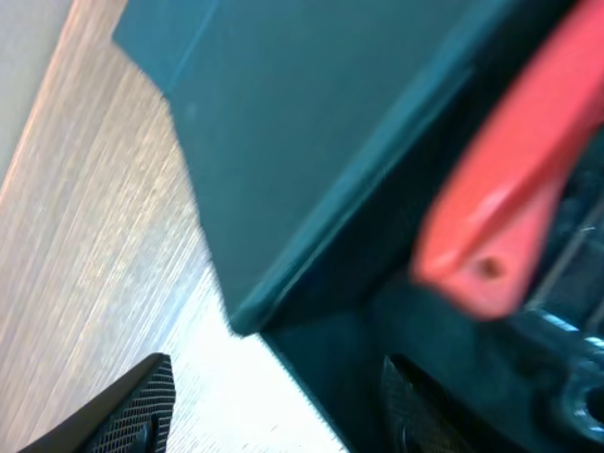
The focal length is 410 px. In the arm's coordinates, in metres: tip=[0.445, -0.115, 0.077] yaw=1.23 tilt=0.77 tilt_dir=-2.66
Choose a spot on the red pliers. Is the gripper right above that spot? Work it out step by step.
Red pliers: pixel (488, 219)
Spot straight below the gripper: (302, 361)
Offset right in the image ≈ 0.045 m
Offset up in the image ≈ 0.035 m
Image right, in the arm's axes = (cos(yaw), sin(yaw)) = (cos(1.23), sin(1.23)) = (0.334, 0.942)
Image up, in the arm's axes = (-sin(yaw), cos(yaw)) = (-0.942, 0.334)
Move = offset right × image right + offset up × image up = 0.045 × (0.334, 0.942) + 0.035 × (-0.942, 0.334) = (-0.018, 0.054) m
Target = tip + move = (0.445, -0.115) + (-0.018, 0.054) = (0.427, -0.061) m
Distance to move = √((-0.018)² + 0.054²) = 0.057 m
Lined up (within 0.02 m)? 0.057 ≥ 0.02, so no
